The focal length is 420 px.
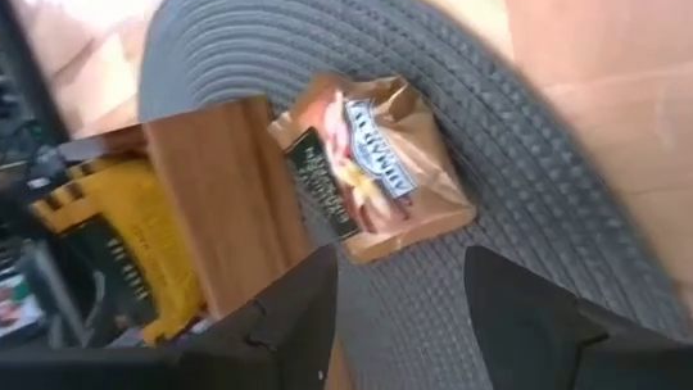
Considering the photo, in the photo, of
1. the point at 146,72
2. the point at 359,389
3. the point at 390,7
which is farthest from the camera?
the point at 146,72

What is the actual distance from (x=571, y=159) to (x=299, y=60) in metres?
0.097

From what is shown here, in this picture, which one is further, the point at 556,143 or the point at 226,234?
the point at 226,234

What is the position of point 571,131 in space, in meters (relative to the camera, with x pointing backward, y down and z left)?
(-0.090, -0.014, -0.050)

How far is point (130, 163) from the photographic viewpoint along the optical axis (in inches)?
5.69

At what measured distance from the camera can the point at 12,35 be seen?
49.8 centimetres

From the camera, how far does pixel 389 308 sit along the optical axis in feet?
0.539

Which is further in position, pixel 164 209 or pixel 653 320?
pixel 164 209

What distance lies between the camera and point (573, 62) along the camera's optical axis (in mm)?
86

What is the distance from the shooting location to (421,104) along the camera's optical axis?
0.114m

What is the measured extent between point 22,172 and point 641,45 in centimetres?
64.2

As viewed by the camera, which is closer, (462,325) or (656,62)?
(656,62)

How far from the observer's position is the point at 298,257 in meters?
0.184

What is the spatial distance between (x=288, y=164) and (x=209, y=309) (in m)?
0.065

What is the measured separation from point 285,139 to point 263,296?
102 mm

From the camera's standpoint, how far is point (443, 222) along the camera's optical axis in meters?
0.114

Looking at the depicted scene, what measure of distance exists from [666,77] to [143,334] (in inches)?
6.78

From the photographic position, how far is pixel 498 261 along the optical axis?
0.302 feet

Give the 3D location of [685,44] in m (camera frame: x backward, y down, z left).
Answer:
(-0.071, -0.027, -0.061)

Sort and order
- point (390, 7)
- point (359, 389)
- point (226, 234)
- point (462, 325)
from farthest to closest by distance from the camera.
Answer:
1. point (359, 389)
2. point (226, 234)
3. point (462, 325)
4. point (390, 7)

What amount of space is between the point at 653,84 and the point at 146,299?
0.522ft

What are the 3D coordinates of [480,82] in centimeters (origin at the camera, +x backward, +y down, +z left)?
(-10.1, -2.8, -3.3)

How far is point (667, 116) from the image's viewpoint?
0.077 meters
